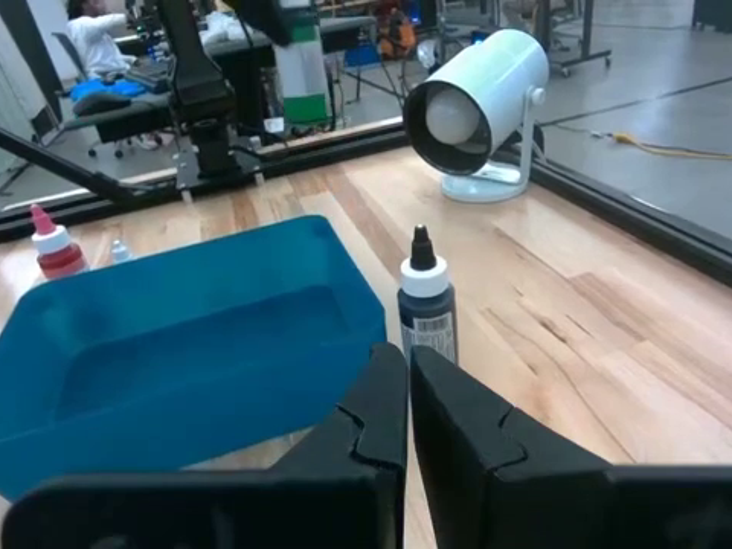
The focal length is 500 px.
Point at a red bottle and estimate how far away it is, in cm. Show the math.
Pixel: (60, 253)
Edges: (36, 204), (67, 274)
Size in pixels = sqrt((67 - 36)**2 + (274 - 204)**2) = 77 px
Real size ~ 6.3 cm
Distance from the camera = focal length * real size / size in pixels = 500 * 6.3 / 77 = 40.9 cm
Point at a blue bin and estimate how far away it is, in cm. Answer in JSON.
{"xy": [176, 356], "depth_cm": 40.8}
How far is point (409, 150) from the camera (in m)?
0.774
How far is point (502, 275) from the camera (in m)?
0.440
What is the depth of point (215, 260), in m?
0.436
